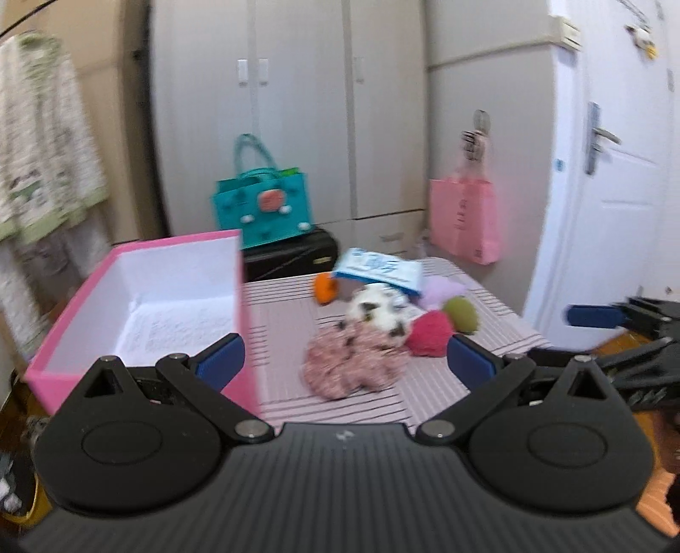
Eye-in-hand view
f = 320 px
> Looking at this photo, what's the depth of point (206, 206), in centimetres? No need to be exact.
The camera is separated from point (206, 206) by 104 centimetres.
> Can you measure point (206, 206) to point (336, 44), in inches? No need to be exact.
The real-world distance between point (206, 206) and point (336, 44) is approximately 30 inches.
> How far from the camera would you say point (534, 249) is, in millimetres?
Point (534, 249) appears at a camera distance of 813 millimetres.
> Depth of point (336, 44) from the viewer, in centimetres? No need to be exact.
From the lens, point (336, 44) is about 96 centimetres away.
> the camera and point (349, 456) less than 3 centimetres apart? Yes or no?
no
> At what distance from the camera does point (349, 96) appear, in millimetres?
In camera coordinates, point (349, 96) has a depth of 1066 millimetres.
